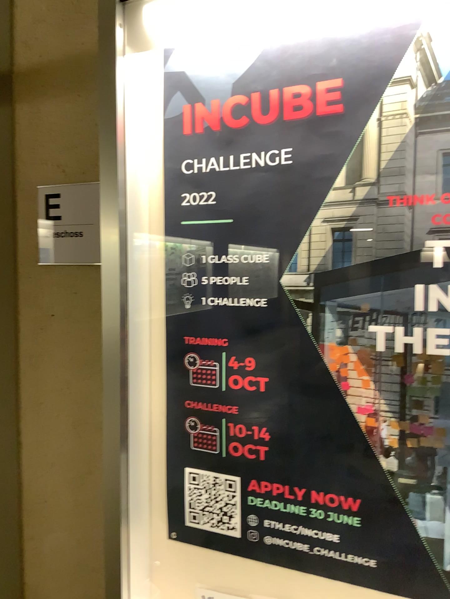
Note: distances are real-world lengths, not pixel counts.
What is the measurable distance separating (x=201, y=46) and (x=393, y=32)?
1.27 feet

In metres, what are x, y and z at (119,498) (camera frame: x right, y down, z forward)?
(-0.24, 0.47, 1.14)

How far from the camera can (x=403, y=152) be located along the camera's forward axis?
94cm

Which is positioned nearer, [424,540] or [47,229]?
[424,540]

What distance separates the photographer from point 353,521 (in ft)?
3.35

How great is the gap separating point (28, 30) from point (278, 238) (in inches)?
36.6

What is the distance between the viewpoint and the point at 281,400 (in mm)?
1081

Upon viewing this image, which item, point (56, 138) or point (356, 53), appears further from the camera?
point (56, 138)

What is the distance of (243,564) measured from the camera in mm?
1127

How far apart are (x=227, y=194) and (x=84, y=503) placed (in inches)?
35.8

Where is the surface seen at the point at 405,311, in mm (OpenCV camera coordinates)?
(348, 35, 962)

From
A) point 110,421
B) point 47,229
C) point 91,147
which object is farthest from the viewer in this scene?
point 47,229

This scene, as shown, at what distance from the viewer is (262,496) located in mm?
1106

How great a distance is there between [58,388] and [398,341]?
0.91 metres

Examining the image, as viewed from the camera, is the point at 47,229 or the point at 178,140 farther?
the point at 47,229

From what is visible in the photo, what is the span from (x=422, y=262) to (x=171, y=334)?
0.57 meters

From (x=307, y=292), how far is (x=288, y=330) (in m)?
0.09

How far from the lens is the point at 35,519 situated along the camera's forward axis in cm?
143

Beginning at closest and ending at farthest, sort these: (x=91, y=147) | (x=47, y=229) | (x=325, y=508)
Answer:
(x=325, y=508) → (x=91, y=147) → (x=47, y=229)

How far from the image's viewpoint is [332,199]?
1.00 metres

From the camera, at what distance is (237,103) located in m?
1.08

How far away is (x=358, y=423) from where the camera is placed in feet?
3.31

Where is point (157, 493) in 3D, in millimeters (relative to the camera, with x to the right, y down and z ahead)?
(-165, 494, 1230)
